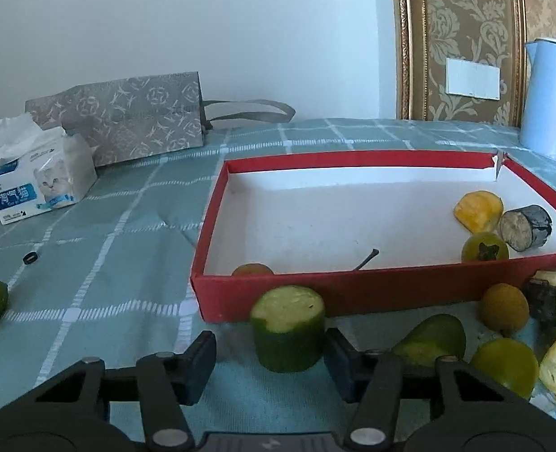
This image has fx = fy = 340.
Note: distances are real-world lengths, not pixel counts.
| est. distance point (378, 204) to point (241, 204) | 12 centimeters. |
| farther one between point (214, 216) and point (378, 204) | Point (378, 204). |
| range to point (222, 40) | 67 centimeters. |
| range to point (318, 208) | 29 centimeters. |
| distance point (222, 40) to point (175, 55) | 11 centimeters. |
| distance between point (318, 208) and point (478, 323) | 17 centimeters. |
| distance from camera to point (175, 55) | 67 centimeters. |
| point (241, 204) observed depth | 31 centimeters. |
